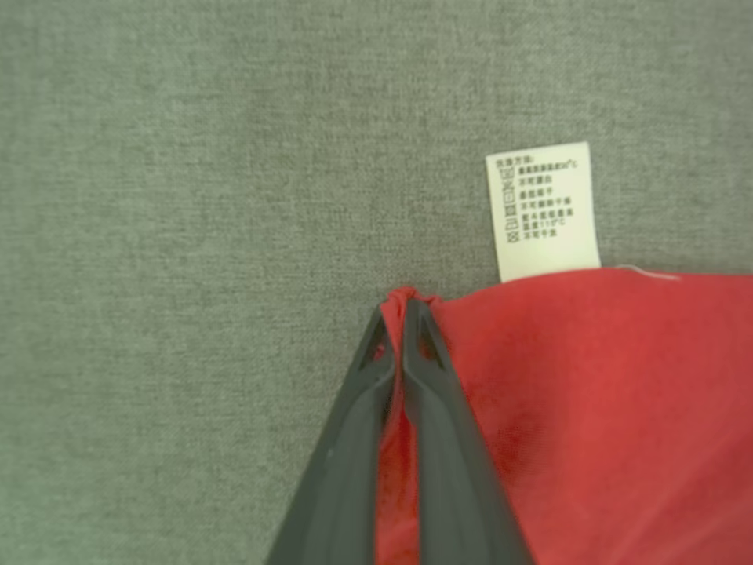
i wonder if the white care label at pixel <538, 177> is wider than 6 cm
Nope
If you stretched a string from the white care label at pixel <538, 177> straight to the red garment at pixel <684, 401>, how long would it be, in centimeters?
~6.9 cm
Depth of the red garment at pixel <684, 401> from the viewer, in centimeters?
~9.5 cm
